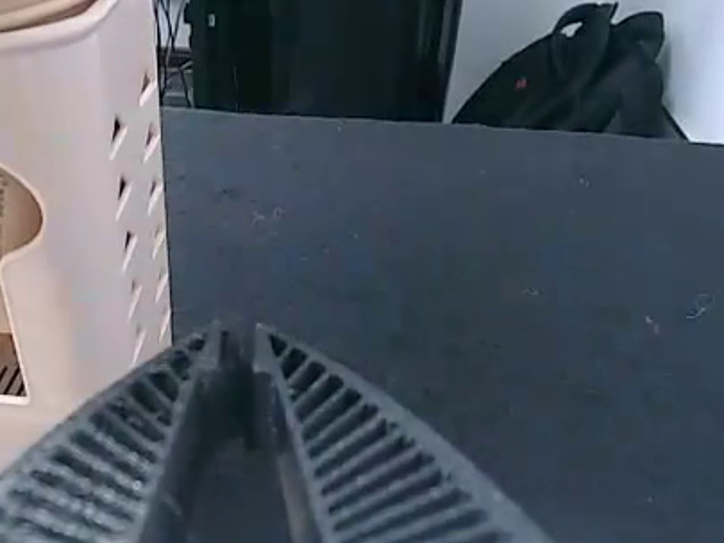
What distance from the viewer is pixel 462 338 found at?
13.13 inches

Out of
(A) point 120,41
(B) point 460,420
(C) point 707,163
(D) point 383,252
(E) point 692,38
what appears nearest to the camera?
(A) point 120,41

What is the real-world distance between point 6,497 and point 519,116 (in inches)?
60.06

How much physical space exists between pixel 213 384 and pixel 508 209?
315mm

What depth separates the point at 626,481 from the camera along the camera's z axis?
294mm

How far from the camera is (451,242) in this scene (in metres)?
0.384

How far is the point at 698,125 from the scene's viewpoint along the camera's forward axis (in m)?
1.413

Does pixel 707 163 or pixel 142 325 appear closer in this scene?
pixel 142 325

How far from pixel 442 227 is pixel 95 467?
0.308m

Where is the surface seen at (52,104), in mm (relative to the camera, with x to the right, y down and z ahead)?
(-64, -35, 162)

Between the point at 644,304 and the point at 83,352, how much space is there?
25.8 centimetres

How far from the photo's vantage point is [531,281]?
1.221 feet

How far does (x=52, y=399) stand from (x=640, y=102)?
1398mm

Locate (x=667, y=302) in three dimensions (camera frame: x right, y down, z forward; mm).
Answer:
(135, 13, 378)

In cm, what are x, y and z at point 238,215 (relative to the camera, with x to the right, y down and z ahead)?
(-5.9, -2.7, 38.3)

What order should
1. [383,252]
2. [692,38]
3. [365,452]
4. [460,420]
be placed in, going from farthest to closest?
[692,38] > [383,252] > [460,420] > [365,452]

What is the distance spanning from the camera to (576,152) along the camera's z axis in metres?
0.471

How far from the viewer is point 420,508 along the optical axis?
93mm

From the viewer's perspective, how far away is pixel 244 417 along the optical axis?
12.8 centimetres

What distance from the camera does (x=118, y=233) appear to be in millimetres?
193

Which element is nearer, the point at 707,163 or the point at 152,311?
the point at 152,311

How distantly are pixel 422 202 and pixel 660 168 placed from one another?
151mm

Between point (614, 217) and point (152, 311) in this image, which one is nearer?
point (152, 311)
